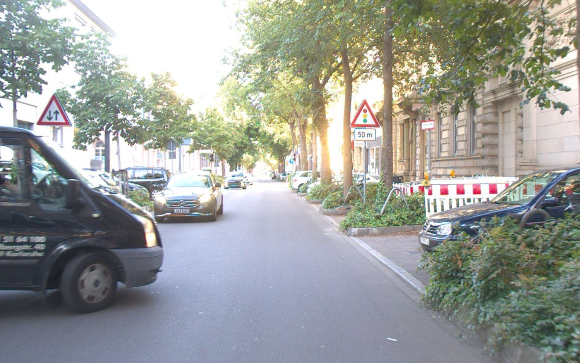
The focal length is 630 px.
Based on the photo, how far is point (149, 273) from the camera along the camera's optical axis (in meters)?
7.19

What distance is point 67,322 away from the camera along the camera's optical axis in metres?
6.56

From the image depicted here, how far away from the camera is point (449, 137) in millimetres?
28986

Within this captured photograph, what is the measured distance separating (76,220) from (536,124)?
16.2 metres

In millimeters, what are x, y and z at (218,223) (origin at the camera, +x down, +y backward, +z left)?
(1183, -18519, 2108)

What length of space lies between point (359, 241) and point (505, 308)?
27.3 feet

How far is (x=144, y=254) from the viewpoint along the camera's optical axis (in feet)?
23.6

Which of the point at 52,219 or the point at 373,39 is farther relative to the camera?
the point at 373,39

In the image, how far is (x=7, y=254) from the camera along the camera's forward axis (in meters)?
6.58

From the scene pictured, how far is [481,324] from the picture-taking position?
19.1 ft

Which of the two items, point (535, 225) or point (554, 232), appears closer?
point (554, 232)

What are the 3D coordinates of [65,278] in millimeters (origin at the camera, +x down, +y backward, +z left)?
(1121, -7729, 2725)

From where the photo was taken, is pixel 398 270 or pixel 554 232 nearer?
pixel 554 232

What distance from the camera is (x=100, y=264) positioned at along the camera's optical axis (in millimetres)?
6972

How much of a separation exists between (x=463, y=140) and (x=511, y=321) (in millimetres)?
22369

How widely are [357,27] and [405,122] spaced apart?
983 inches

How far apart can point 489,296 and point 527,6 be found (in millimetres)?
3341

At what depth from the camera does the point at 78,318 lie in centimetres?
669

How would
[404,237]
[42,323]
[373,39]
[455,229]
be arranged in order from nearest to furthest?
[42,323]
[455,229]
[404,237]
[373,39]

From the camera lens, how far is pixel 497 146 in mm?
23520

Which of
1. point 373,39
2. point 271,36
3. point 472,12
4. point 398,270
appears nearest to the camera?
point 472,12

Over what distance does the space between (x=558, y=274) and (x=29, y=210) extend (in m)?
5.50

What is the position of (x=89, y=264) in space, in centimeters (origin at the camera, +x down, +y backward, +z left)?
(85, -686, 216)
